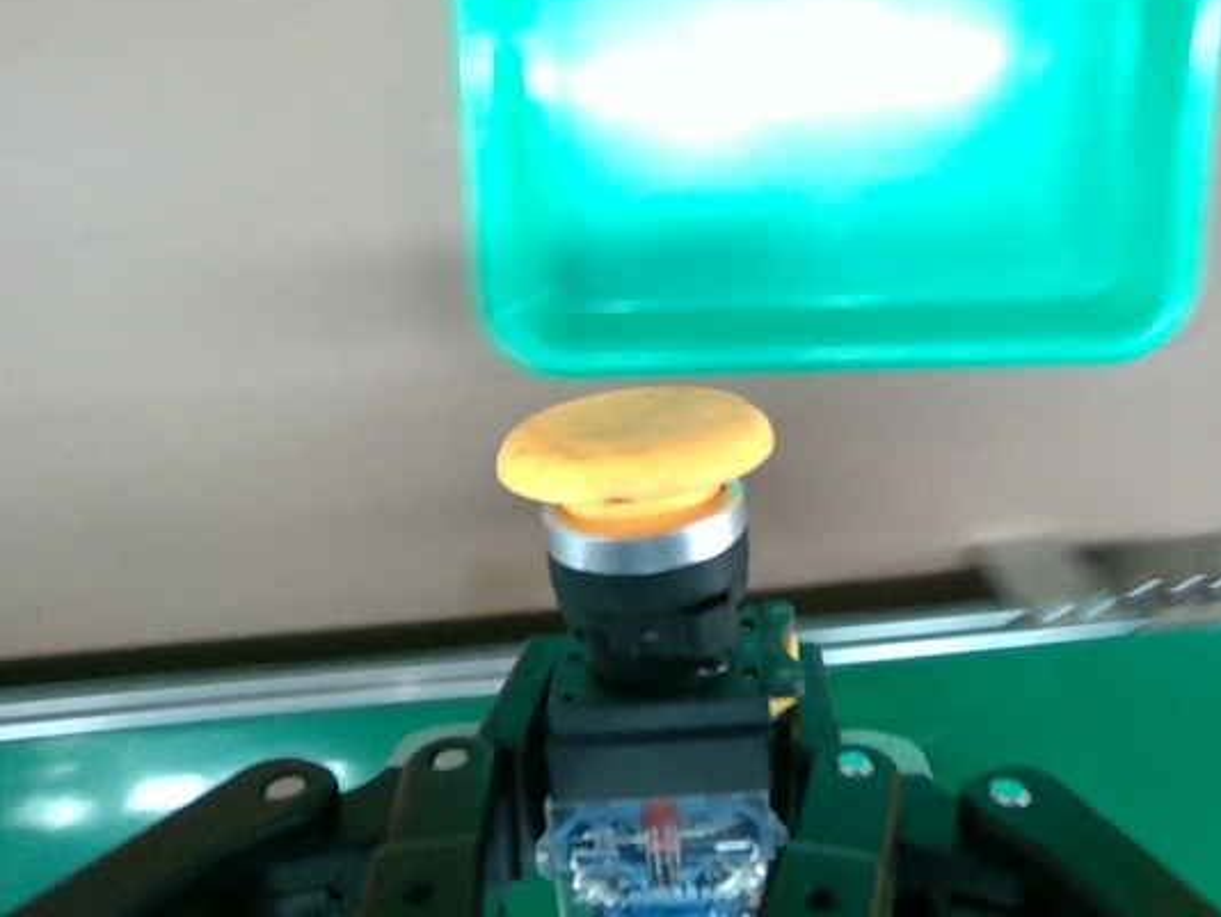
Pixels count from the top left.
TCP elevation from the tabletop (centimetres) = 18
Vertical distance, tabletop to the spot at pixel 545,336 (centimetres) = 2
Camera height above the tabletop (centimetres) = 33
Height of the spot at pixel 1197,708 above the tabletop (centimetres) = 7
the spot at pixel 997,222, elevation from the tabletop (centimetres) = 0
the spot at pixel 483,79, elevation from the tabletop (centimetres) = 2
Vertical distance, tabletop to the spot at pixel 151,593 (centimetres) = 0
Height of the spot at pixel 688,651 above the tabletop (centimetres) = 21
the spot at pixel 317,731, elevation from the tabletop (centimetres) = 7
